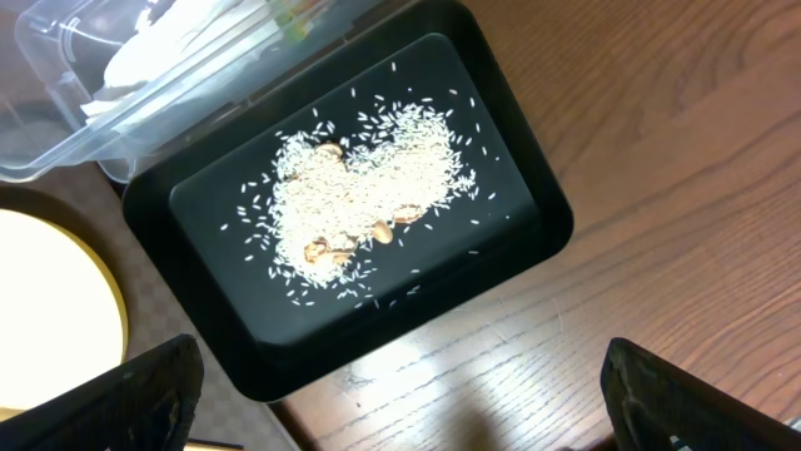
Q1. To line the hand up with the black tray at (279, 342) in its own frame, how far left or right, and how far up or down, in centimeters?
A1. left by 9.7 centimetres, down by 15.5 centimetres

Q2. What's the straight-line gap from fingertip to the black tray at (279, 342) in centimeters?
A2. 26.3 centimetres

